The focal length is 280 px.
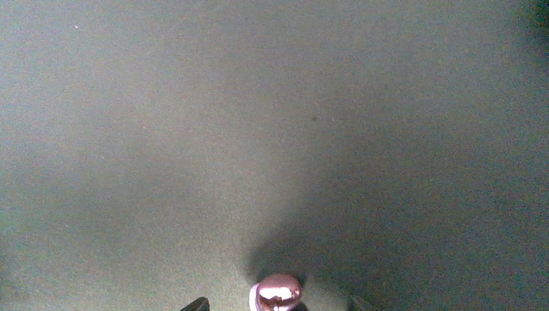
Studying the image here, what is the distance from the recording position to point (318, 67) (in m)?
0.128

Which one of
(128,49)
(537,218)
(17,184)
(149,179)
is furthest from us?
(17,184)

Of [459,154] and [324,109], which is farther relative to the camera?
[324,109]

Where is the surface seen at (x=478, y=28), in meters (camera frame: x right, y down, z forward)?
(0.079, -0.049, 0.106)

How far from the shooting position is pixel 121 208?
0.163 meters

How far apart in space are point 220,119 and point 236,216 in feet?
0.164

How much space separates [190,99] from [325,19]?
81 mm

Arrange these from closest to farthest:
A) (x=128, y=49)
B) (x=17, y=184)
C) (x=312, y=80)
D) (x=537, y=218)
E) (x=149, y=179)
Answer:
1. (x=537, y=218)
2. (x=312, y=80)
3. (x=149, y=179)
4. (x=128, y=49)
5. (x=17, y=184)

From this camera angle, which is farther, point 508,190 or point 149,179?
point 149,179

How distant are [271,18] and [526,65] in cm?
10.7

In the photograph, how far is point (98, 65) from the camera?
0.615 feet

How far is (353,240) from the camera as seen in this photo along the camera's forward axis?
4.46 inches

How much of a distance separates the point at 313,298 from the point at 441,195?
6.5cm

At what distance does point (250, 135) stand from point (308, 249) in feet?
0.193

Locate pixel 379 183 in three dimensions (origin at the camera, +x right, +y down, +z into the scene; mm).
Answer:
(43, 11, 112)

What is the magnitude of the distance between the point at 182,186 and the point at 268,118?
2.29 inches

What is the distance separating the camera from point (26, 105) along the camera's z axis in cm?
21.3

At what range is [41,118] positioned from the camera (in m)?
0.204

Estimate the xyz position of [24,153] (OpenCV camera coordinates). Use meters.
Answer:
(-0.183, -0.002, 0.206)

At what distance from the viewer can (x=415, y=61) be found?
0.113 meters

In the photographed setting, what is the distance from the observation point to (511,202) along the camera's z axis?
9.6 centimetres

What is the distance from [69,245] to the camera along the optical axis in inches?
6.89
